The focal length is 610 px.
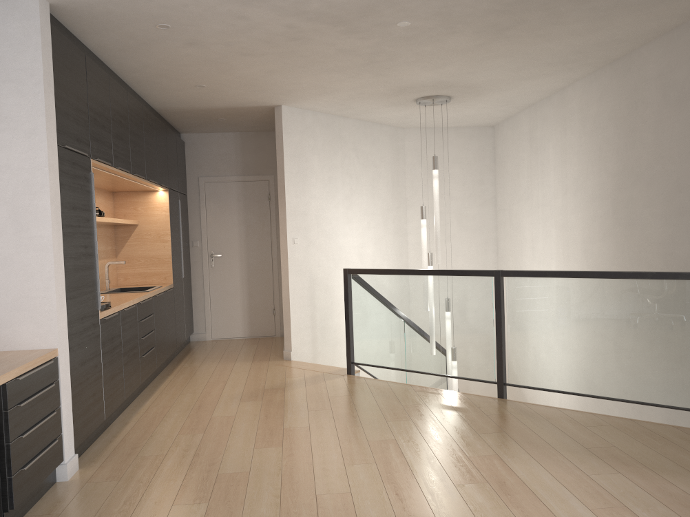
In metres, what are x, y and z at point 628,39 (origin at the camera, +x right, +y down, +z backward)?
(2.12, -1.64, -4.58)

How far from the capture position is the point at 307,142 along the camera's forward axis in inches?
264

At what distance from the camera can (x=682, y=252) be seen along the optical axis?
4.38 metres

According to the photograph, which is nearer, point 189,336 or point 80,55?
point 80,55

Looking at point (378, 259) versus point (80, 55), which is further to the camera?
point (378, 259)

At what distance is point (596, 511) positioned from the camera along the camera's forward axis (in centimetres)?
282

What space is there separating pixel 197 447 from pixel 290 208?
3.15 metres

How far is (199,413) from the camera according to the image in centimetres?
466

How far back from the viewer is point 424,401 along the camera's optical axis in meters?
4.77

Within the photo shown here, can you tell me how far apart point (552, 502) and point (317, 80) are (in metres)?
3.93

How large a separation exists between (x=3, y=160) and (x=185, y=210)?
14.4ft

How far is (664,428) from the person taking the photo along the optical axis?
3.93 m

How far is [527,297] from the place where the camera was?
15.1 ft

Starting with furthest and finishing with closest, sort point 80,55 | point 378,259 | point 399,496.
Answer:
1. point 378,259
2. point 80,55
3. point 399,496

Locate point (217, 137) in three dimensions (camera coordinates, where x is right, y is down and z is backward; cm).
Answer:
(-165, -157, -792)

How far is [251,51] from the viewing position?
451 centimetres

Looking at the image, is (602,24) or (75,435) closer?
(75,435)

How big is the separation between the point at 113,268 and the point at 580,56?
4.99 metres

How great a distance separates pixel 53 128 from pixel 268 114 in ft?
11.9

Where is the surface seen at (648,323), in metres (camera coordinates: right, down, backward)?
(2.02, 0.43, -4.07)

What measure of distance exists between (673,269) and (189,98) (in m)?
4.50

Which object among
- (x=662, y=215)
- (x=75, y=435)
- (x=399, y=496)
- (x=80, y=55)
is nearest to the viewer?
(x=399, y=496)

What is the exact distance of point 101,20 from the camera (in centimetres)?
377
